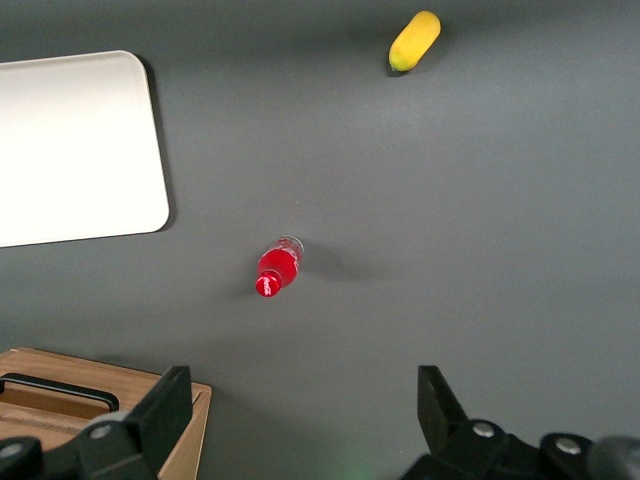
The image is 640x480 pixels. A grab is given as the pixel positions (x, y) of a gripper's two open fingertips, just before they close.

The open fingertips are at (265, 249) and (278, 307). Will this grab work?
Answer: Yes

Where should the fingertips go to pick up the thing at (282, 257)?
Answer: [[241, 266], [301, 285]]

